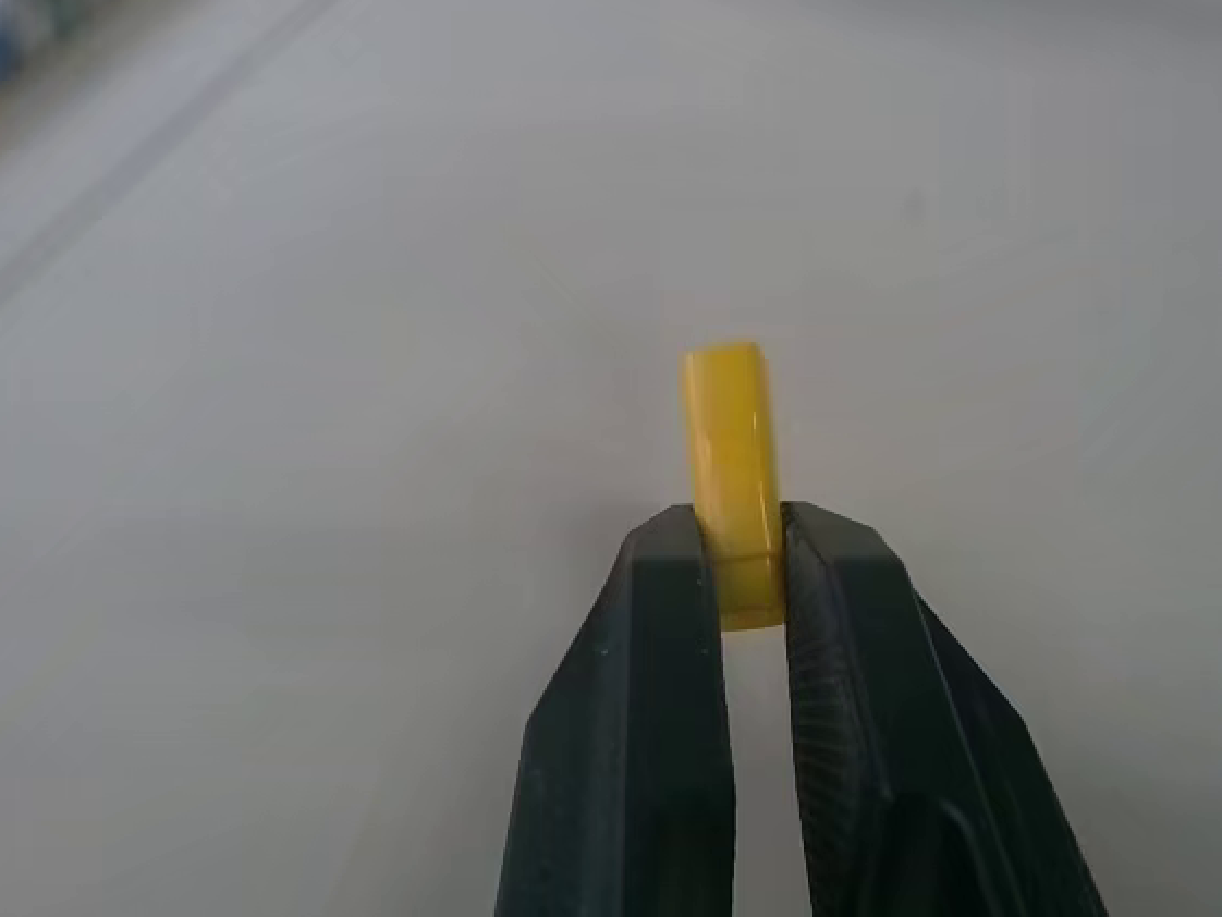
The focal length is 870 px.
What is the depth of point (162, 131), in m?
0.180
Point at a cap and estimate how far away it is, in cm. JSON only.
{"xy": [730, 458], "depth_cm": 9.4}
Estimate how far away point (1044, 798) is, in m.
0.062
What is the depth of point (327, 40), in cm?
19.4
